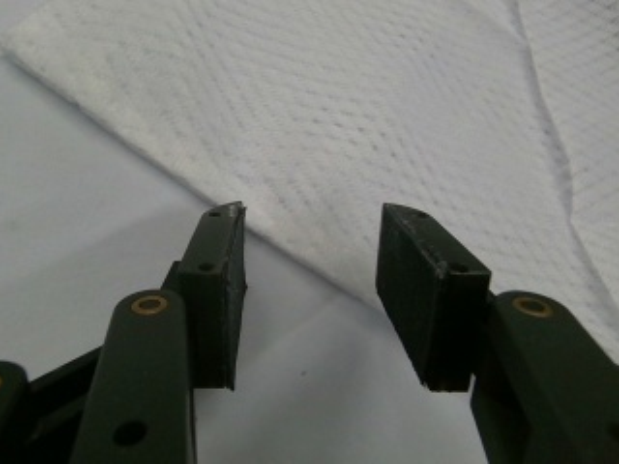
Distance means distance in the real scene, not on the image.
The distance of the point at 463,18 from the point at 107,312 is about 17.6 cm.
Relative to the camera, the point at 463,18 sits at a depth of 17.9 cm.
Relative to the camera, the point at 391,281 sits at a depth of 9.3 cm.
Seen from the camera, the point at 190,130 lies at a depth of 12.0 cm.
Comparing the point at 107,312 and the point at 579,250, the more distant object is the point at 579,250.
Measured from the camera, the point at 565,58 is 19.3 cm away.
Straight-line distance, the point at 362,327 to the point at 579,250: 9.1 cm.
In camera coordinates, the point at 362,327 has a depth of 11.8 cm.
